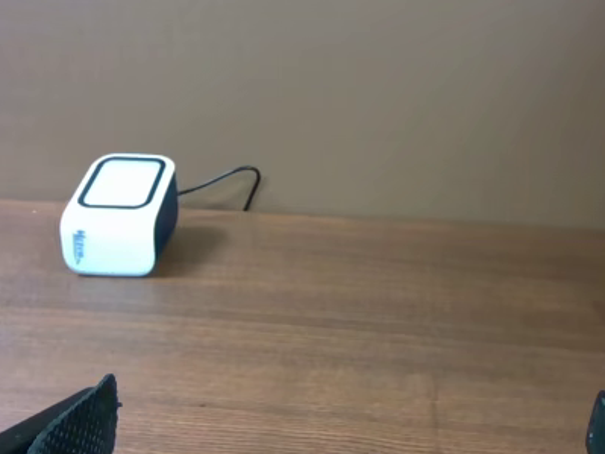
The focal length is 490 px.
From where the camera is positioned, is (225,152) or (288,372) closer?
(288,372)

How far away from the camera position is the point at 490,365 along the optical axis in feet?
1.23

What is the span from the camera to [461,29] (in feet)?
1.75

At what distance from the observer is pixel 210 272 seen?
0.51 m

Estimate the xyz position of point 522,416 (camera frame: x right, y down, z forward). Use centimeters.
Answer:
(15.2, 13.2, 32.5)

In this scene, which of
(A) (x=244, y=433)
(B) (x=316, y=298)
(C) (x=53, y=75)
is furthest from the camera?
(C) (x=53, y=75)

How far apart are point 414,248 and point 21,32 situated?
0.51 m

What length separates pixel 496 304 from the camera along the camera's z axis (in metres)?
0.45

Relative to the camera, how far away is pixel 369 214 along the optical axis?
2.089 ft

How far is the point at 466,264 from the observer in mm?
518

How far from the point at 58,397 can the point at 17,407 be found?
0.080 feet

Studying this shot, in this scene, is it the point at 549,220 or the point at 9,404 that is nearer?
the point at 9,404

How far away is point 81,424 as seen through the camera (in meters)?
0.09

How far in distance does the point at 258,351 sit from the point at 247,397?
4.9 centimetres

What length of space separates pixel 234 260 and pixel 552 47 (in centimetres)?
42.6

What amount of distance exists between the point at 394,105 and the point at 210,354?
1.166ft

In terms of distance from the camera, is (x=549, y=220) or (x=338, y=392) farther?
(x=549, y=220)

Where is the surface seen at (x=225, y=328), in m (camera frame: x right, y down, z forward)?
(-0.064, 0.086, 0.423)

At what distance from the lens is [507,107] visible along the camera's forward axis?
0.56 metres

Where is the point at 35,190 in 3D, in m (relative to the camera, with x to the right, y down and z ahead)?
(-0.344, -0.047, 0.674)

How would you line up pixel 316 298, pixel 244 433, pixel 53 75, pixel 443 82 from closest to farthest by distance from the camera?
1. pixel 244 433
2. pixel 316 298
3. pixel 443 82
4. pixel 53 75

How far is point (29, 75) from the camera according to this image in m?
0.61

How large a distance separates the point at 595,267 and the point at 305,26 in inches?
16.45
